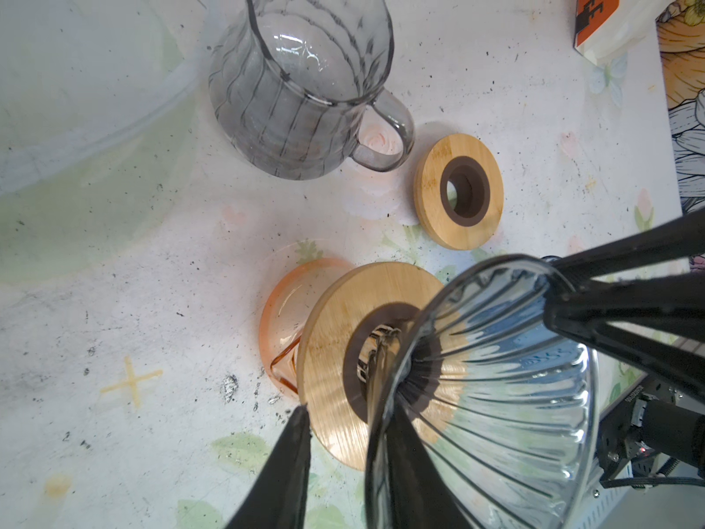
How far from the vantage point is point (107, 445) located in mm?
188

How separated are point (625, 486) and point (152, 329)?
597mm

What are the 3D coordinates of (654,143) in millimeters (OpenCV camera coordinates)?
(478, -179, 470)

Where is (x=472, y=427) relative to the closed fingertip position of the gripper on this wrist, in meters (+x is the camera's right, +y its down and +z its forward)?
(0.058, 0.023, 0.047)

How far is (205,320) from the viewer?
20.9 centimetres

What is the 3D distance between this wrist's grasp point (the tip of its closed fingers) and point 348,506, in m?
0.216

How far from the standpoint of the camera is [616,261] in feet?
0.352

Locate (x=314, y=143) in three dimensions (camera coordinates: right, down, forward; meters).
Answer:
(-0.024, -0.072, 0.185)

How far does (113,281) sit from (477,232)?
0.286m

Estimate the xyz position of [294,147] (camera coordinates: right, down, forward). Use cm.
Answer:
(-3.7, -7.0, 18.7)

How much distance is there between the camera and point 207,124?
0.207 meters

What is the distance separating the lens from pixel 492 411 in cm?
14.0

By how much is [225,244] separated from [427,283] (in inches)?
5.63

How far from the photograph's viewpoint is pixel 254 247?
8.71 inches

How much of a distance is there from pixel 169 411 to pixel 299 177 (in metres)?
0.175

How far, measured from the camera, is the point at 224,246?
213 mm

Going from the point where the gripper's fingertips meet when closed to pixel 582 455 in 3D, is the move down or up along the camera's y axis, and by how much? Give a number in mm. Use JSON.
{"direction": "down", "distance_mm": 28}

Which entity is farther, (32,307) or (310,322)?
(32,307)

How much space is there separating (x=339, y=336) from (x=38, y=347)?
0.591ft

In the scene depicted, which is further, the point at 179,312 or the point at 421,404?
the point at 179,312

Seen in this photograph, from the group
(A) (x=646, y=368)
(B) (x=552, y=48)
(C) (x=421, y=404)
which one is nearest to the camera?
(A) (x=646, y=368)

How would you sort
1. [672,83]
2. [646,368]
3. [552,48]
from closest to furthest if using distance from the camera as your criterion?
[646,368] < [552,48] < [672,83]

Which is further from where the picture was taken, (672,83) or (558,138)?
(672,83)

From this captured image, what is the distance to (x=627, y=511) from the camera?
1.453 feet

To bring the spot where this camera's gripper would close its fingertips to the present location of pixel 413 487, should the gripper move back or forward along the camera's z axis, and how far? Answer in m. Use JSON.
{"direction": "back", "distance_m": 0.030}

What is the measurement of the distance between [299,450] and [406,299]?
0.098 m

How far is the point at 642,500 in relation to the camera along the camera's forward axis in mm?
462
